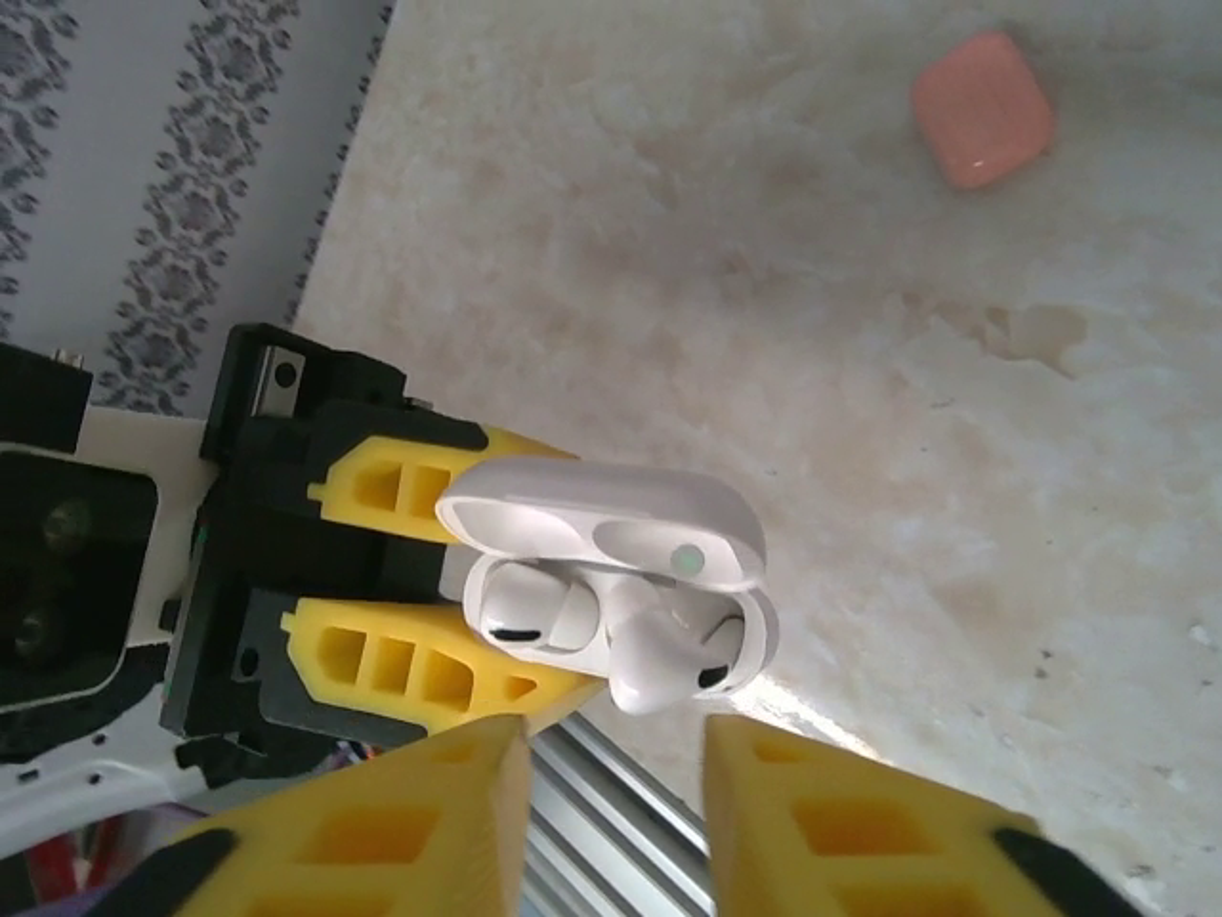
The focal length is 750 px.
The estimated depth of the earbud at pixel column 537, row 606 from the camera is 136 mm.
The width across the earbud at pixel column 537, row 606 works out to 13 mm.
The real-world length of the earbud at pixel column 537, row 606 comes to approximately 21 mm.
